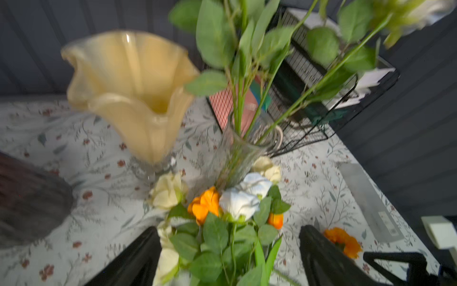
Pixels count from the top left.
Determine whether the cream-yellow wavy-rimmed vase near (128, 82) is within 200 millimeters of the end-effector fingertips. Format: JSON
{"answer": false}
